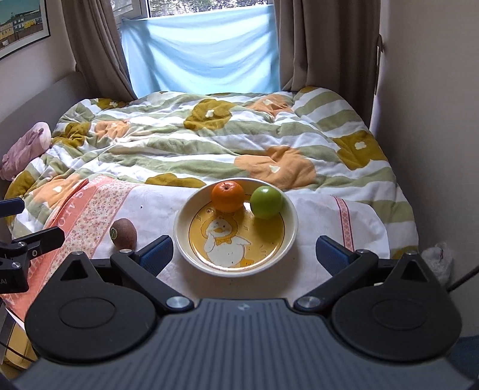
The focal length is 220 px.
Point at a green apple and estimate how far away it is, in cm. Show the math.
Location: (266, 199)
Edges: (266, 185), (266, 219)
Size in the image = 219 − 185 = 34 px
Physical size ≈ 5.5 cm
Distance from the camera = focal length × physical size ÷ size in the image = 220 × 5.5 ÷ 34 = 35.6 cm
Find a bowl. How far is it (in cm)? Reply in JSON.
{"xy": [236, 244], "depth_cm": 35.1}
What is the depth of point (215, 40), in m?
1.28
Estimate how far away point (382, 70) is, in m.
0.98
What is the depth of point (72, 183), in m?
0.81
